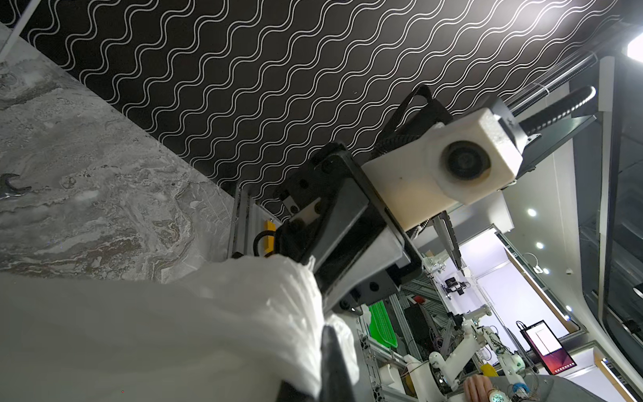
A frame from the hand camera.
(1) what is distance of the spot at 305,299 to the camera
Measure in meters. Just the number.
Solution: 0.085
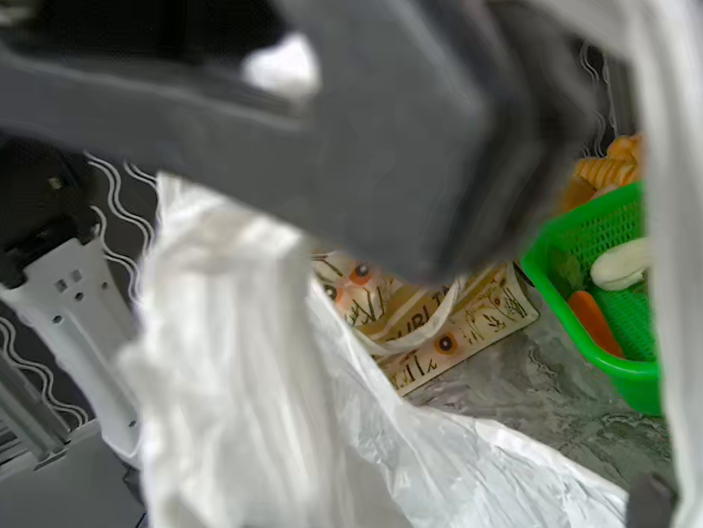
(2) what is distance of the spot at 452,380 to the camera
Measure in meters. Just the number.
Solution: 0.596
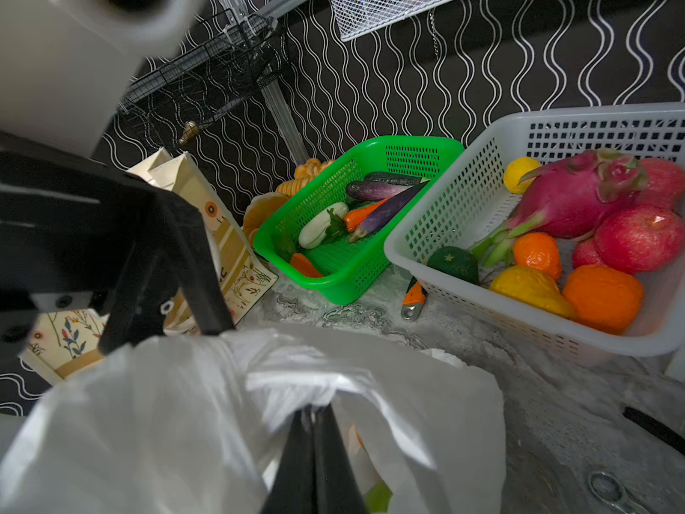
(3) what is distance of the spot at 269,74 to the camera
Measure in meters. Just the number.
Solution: 0.679
